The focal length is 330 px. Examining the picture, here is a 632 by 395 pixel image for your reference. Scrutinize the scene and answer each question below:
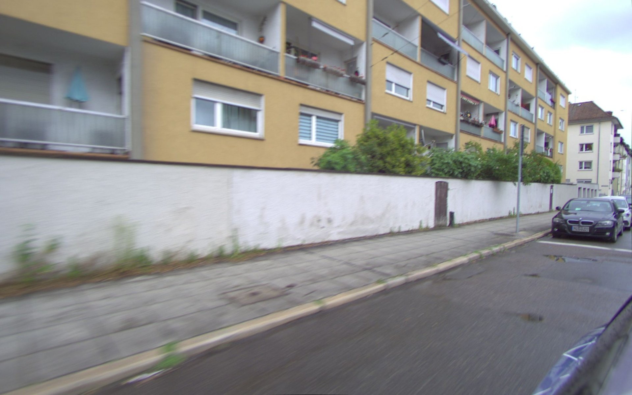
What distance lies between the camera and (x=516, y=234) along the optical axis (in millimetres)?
10895

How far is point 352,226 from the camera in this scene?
8.85m

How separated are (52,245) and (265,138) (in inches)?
274

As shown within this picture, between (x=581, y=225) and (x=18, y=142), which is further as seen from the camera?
(x=581, y=225)

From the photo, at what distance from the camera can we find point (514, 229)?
12.3 meters

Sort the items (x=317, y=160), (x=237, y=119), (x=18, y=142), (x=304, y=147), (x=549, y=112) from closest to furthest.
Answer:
(x=18, y=142), (x=317, y=160), (x=237, y=119), (x=304, y=147), (x=549, y=112)

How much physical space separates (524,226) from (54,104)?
16.1 meters

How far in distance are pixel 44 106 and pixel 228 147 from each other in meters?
4.52

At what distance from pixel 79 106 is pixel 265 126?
16.4 ft

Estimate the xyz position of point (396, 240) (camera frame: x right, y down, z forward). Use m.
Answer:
(2.33, 1.23, 8.97)

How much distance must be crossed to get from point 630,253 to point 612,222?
2586 mm

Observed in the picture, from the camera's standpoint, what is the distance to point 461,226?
1277cm

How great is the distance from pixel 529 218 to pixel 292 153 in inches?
522

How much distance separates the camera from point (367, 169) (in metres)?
10.1

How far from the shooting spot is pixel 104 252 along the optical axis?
491 centimetres

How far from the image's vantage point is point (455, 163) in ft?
44.1

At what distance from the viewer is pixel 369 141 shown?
34.1ft

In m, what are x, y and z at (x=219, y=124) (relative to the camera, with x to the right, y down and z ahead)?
(-2.76, -2.00, 9.74)

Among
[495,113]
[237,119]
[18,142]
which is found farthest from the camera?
[495,113]

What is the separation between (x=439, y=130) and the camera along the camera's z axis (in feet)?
63.7

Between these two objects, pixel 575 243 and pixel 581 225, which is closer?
pixel 575 243

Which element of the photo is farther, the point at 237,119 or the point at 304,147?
the point at 304,147

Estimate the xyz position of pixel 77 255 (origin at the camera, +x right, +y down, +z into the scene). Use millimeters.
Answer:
(-3372, 861, 4710)
